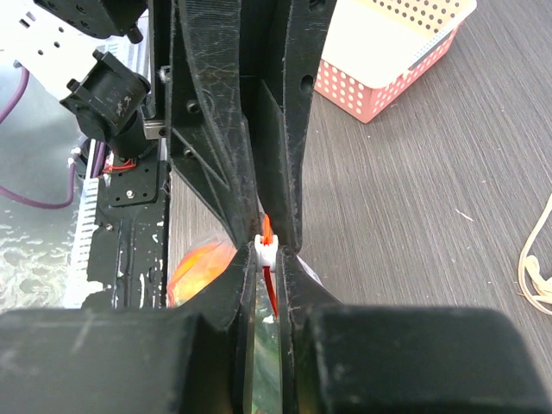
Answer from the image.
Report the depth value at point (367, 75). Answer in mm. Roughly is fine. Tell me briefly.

Maybe 519 millimeters.

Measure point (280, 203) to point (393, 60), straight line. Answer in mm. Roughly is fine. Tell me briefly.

~469 millimeters

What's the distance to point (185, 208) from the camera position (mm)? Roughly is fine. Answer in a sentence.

It's roughly 464 millimeters from the lens.

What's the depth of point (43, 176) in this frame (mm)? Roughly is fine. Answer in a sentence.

That's 517 millimeters.

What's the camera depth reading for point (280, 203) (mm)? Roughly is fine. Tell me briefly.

Depth: 160 millimeters.

